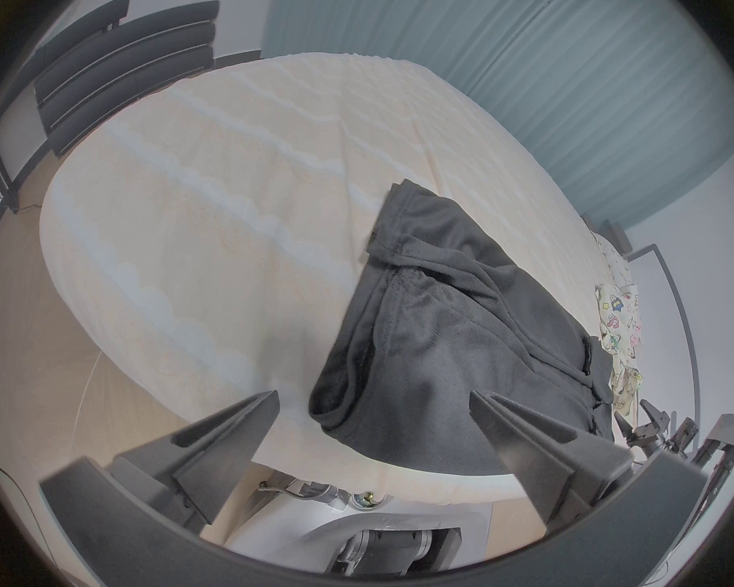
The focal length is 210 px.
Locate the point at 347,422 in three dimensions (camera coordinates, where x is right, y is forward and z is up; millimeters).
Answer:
(-10, 94, -64)

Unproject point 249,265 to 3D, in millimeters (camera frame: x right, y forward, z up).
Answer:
(-66, 107, 16)

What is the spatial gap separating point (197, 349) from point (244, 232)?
7.0cm

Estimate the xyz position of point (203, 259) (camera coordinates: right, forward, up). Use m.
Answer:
(-0.090, 0.097, 0.018)

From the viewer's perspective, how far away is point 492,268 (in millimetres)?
169

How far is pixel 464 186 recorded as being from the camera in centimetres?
24.2

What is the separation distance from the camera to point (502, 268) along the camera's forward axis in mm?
180

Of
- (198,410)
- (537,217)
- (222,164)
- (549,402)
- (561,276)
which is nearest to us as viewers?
(198,410)

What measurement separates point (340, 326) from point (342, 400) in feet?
0.13

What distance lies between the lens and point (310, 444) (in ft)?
0.29

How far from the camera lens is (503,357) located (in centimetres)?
14.3

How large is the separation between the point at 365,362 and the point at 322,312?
36mm

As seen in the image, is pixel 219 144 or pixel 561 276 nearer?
pixel 219 144

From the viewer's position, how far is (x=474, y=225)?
0.580 feet

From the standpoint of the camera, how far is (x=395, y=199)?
159 mm

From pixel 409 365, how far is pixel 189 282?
0.13m

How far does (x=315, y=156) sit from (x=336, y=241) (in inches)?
3.55

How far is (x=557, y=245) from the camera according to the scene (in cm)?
35.4

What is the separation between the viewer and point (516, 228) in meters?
0.27

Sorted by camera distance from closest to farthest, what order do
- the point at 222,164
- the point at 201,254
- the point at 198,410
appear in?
1. the point at 198,410
2. the point at 201,254
3. the point at 222,164

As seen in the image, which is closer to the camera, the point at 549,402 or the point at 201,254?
the point at 201,254

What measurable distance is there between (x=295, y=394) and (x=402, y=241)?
0.11 metres

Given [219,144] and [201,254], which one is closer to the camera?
[201,254]
